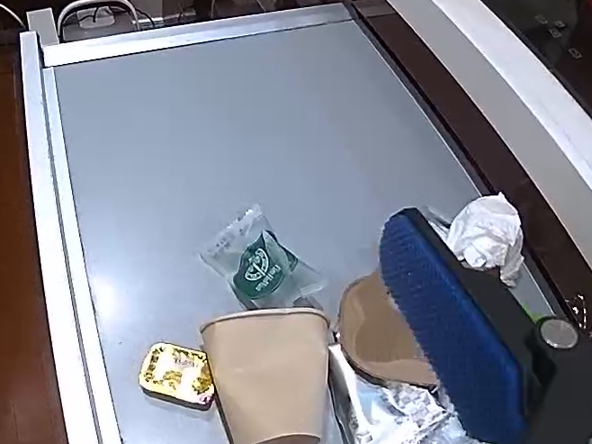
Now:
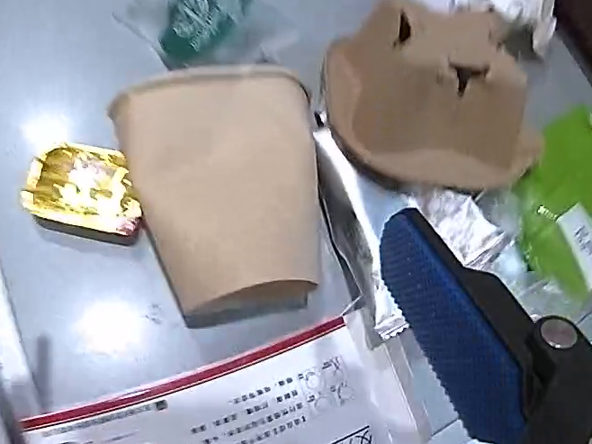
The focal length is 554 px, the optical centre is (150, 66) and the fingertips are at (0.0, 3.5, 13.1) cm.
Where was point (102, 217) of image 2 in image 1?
[183, 387]
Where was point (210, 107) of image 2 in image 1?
[265, 331]
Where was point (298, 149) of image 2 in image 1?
[317, 358]
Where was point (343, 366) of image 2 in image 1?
out of view
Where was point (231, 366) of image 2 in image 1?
out of view
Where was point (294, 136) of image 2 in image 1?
[316, 350]
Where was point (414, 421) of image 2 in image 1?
out of view
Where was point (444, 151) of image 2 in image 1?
[415, 361]
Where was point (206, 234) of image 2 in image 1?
[254, 406]
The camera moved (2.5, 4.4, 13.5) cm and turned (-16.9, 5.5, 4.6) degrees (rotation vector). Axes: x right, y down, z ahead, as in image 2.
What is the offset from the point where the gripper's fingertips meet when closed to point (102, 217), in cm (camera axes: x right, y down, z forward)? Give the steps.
Match in image 1: (183, 387)
Lens distortion: too large to triangulate
Depth by eye ≈ 21.5 cm
Right of the camera = (x − centre x) × depth ÷ focal length = (102 − 150) × 21.5 ÷ 554 = -1.9 cm
Down from the camera = (y − centre y) × depth ÷ focal length = (217 − 66) × 21.5 ÷ 554 = 5.9 cm
Offset = (right, down, depth) − fingertips = (-1.9, 5.9, 21.5) − (0.0, 3.5, 13.1) = (-1.9, 2.4, 8.4) cm
Between the fingers? no
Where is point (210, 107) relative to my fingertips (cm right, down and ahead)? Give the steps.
Match in image 1: (265, 331)
Lens distortion: too large to triangulate
Depth by eye ≈ 20.5 cm
Right of the camera = (x − centre x) × depth ÷ focal length = (210 − 150) × 20.5 ÷ 554 = 2.2 cm
Down from the camera = (y − centre y) × depth ÷ focal length = (107 − 66) × 20.5 ÷ 554 = 1.5 cm
Offset = (right, down, depth) − fingertips = (2.2, 1.5, 20.5) − (0.0, 3.5, 13.1) = (2.2, -2.0, 7.4) cm
Between the fingers? no
